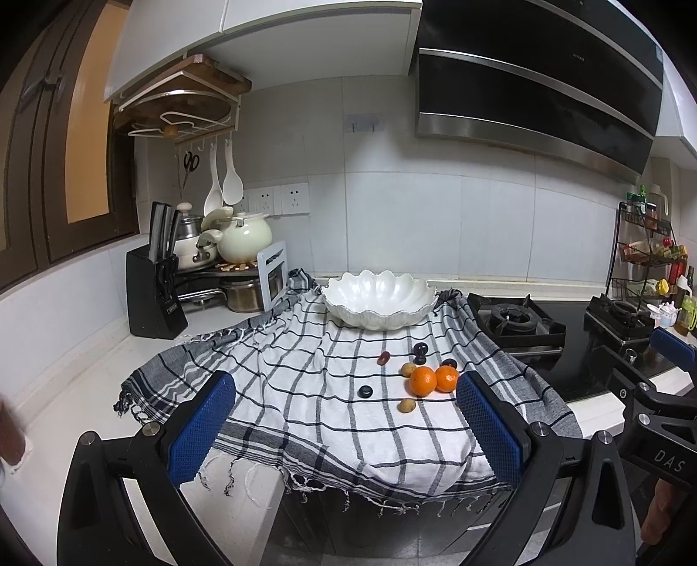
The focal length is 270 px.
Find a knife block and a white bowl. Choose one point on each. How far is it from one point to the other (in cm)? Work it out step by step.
Knife block: pixel (156, 315), depth ≈ 52.6 cm
White bowl: pixel (386, 301), depth ≈ 72.0 cm
Gap in the image plane ≈ 56.5 cm
Depth gap = 72.0 - 52.6 = 19.4 cm
Distance = √(gap in the image plane² + depth gap²) = √(56.5² + 19.4²) = 59.7 cm
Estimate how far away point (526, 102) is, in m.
0.418
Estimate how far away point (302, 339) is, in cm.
56.9
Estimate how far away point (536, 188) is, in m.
0.618
